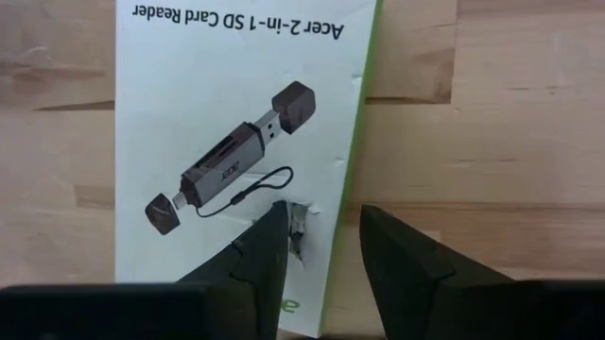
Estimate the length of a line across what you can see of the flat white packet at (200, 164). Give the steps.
Actual size ≈ 8.2 cm
Edges: (116, 162), (348, 168)
Apparent size = √((348 - 116)² + (168 - 162)²) = 232 px
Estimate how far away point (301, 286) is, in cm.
10.8
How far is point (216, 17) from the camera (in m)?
0.092
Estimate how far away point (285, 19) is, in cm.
8.9
